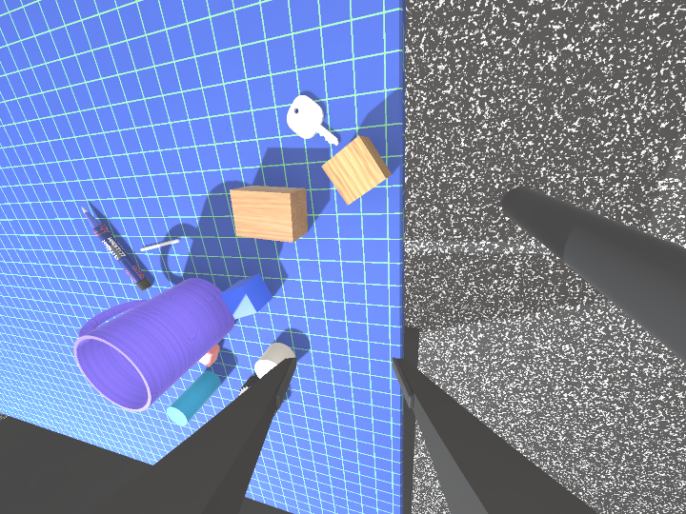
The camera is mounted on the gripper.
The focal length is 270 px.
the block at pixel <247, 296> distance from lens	25.5 cm
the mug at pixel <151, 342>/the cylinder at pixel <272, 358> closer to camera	the mug
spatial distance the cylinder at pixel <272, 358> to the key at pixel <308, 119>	23.4 cm
